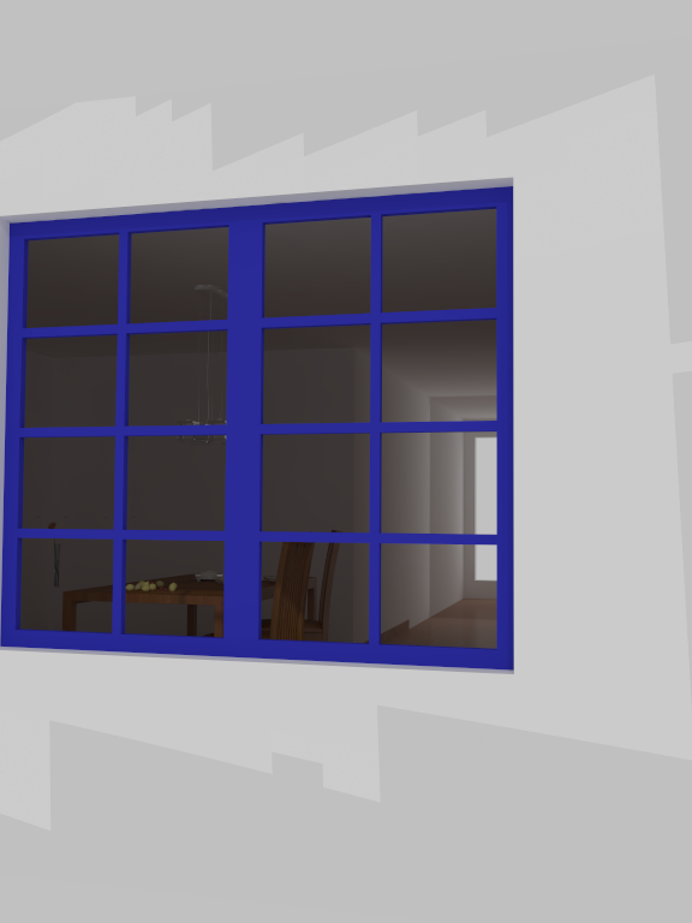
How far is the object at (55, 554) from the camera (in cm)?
598.6
